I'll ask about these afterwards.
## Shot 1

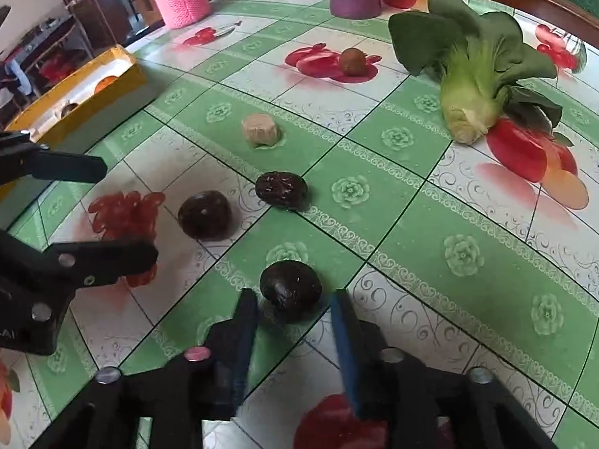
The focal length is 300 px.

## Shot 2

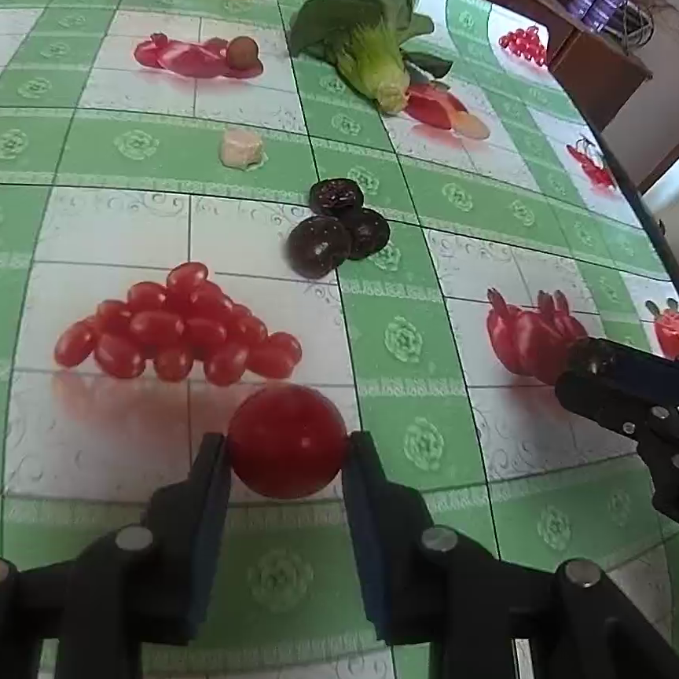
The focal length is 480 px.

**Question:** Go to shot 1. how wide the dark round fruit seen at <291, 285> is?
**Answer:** My estimate is 0.025 metres.

